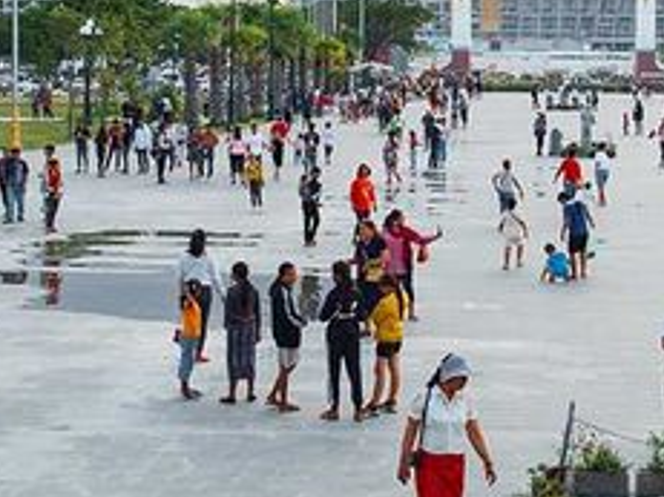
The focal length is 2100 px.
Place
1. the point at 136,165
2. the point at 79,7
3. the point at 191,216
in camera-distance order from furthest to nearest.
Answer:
the point at 79,7 → the point at 136,165 → the point at 191,216

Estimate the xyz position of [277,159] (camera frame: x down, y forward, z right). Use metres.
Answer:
(-1.96, 46.32, -1.20)

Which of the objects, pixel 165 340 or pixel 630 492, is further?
pixel 165 340

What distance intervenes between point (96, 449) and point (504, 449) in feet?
9.50

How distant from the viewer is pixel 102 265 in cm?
2772

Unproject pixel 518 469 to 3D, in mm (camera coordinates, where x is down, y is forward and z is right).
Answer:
(1495, 14219, 1263)

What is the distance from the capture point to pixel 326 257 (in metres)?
29.3

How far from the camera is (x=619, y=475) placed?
13009 millimetres

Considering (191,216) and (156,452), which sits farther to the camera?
(191,216)

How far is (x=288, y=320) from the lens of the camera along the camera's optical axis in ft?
53.8

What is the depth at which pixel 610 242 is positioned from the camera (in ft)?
104

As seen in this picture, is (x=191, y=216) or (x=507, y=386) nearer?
(x=507, y=386)

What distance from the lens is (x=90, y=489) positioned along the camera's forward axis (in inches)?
543

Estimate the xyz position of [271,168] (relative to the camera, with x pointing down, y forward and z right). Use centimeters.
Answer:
(-196, 5114, -146)

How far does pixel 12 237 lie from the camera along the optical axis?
32099mm

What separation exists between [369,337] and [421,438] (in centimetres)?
849

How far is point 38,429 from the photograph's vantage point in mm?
15926

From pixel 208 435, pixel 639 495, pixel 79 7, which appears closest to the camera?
pixel 639 495

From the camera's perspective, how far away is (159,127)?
47.7 m

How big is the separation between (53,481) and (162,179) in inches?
1250

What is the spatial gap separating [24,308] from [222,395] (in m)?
6.28

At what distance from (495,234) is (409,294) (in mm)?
11385

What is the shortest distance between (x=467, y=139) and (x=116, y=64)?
16.7 meters
